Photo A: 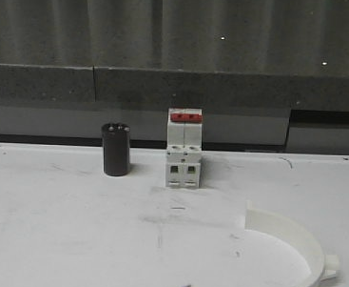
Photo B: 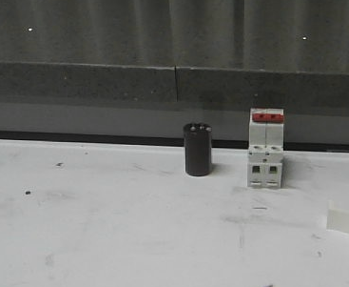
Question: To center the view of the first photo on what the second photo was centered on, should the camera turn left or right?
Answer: Left.

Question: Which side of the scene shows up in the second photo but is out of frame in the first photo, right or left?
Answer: Left.

